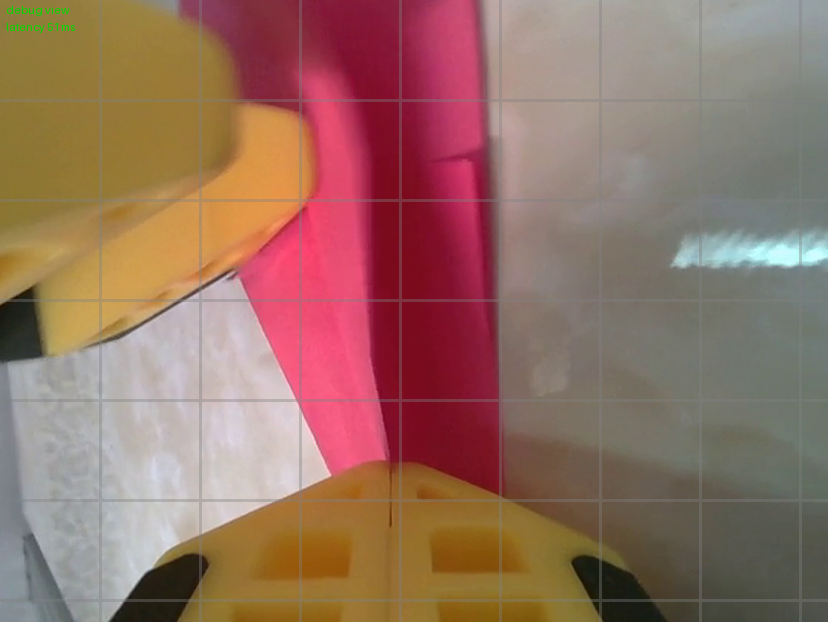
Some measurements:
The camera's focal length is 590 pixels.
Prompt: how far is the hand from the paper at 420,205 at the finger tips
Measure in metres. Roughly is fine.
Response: 0.05

